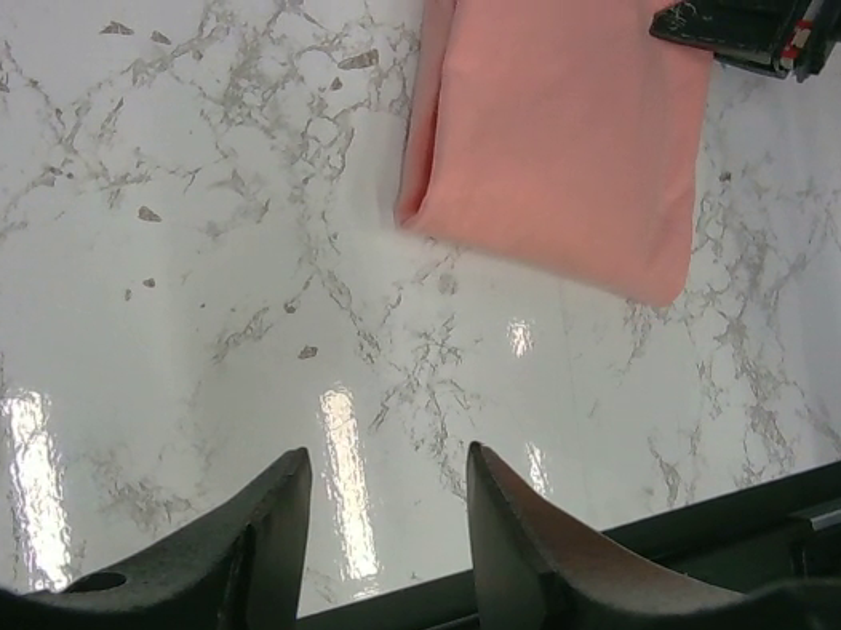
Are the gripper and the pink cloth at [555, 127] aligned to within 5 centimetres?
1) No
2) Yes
1
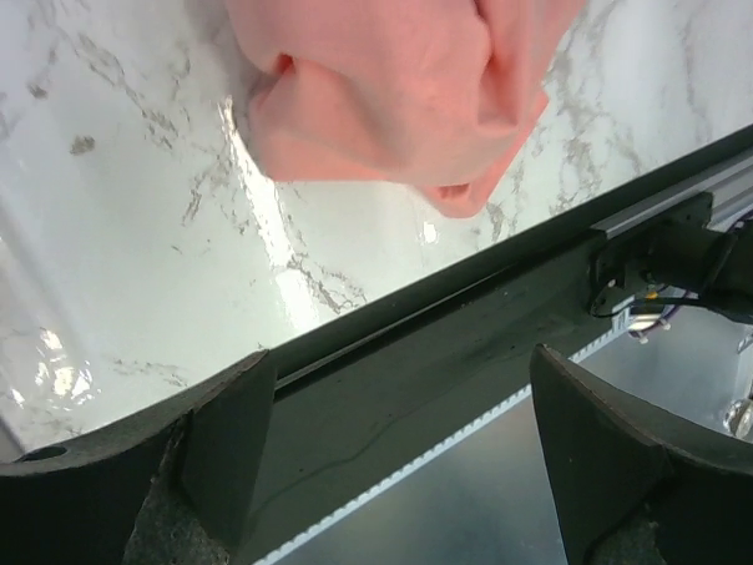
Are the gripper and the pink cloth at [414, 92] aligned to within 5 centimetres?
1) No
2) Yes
2
